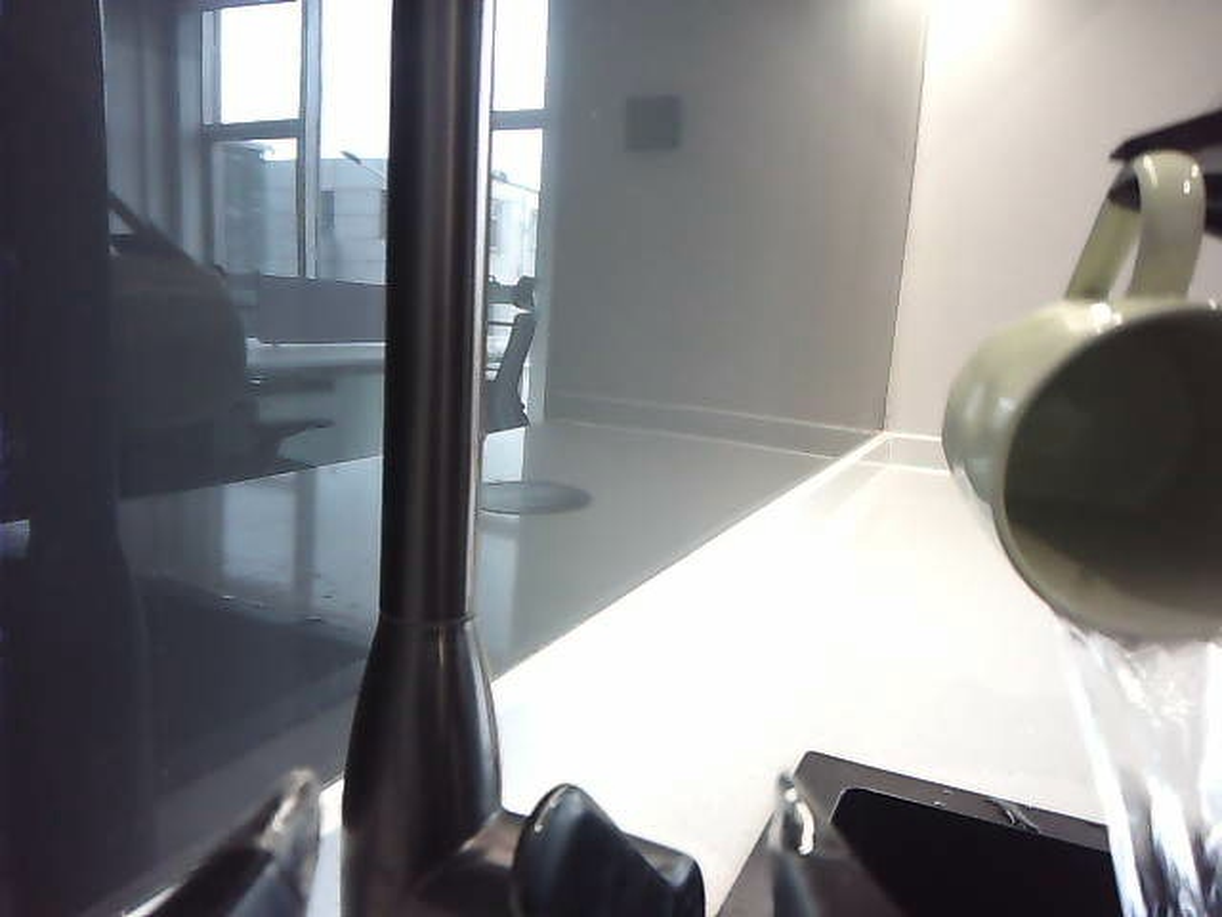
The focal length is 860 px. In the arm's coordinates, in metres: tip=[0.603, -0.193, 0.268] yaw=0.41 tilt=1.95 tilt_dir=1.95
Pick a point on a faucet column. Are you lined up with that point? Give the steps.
Faucet column: pixel (430, 440)
Spot straight below the gripper: below the image
Gap right in the image ~ -0.034 m
Gap up in the image ~ 0.105 m
Image right, in the arm's axes = (cos(yaw), sin(yaw)) = (cos(0.41), sin(0.41)) = (0.917, 0.399)
Image up, in the arm's axes = (-sin(yaw), cos(yaw)) = (-0.399, 0.917)
Move = gap right * image right + gap up * image up = -0.034 * (0.917, 0.399) + 0.105 * (-0.399, 0.917) = (-0.073, 0.083) m
New position = tip + move = (0.603, -0.193) + (-0.073, 0.083) = (0.530, -0.110) m
Distance to move = sqrt((-0.073)**2 + 0.083**2) = 0.111 m
Lined up (within 0.02 m)? 0.111 >= 0.02, so no
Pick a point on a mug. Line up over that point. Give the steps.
Mug: pixel (1108, 461)
Spot straight below the gripper: below the image
Gap right in the image ~ 0.167 m
Gap up in the image ~ 0.192 m
Image right, in the arm's axes = (cos(yaw), sin(yaw)) = (cos(0.41), sin(0.41)) = (0.917, 0.399)
Image up, in the arm's axes = (-sin(yaw), cos(yaw)) = (-0.399, 0.917)
Move = gap right * image right + gap up * image up = 0.167 * (0.917, 0.399) + 0.192 * (-0.399, 0.917) = (0.077, 0.243) m
New position = tip + move = (0.603, -0.193) + (0.077, 0.243) = (0.680, 0.050) m
Distance to move = sqrt(0.077**2 + 0.243**2) = 0.255 m
Lined up before the move (within 0.02 m)? 0.255 >= 0.02, so no
